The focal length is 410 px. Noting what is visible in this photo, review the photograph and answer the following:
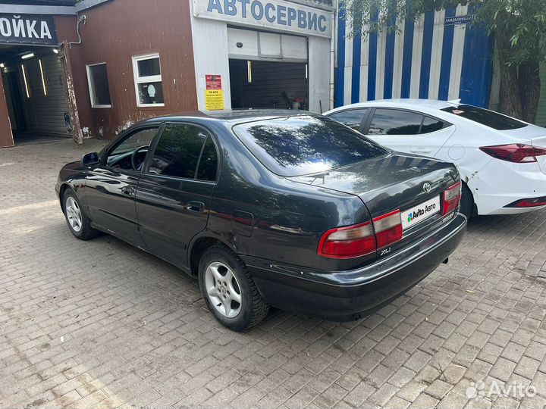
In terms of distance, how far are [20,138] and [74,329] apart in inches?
603

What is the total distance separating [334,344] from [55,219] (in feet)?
16.5

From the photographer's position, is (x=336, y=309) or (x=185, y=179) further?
(x=185, y=179)

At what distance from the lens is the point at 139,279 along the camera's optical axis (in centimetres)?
413

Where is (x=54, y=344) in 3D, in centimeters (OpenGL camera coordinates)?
(-164, -105, -309)

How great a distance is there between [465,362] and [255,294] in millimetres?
1484

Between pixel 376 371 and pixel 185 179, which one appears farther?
pixel 185 179

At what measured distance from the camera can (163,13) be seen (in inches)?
393

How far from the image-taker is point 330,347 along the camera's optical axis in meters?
2.98

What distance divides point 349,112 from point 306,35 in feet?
22.4

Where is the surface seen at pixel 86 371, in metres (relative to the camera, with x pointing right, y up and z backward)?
(-1.26, -1.13, -2.78)

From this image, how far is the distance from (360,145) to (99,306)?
8.86 feet

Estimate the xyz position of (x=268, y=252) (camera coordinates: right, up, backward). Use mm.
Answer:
(-27, -313, -2676)

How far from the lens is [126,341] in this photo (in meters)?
3.10

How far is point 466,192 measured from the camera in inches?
194

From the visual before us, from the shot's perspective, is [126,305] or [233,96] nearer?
[126,305]

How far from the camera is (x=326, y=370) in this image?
107 inches

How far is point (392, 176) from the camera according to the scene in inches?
113

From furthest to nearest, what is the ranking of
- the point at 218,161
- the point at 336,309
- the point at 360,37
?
1. the point at 360,37
2. the point at 218,161
3. the point at 336,309

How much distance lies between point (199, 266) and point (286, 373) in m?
1.10

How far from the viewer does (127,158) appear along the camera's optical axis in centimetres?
424

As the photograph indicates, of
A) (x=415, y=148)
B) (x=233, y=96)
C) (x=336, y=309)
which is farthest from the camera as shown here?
(x=233, y=96)

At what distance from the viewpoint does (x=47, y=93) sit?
16.4m
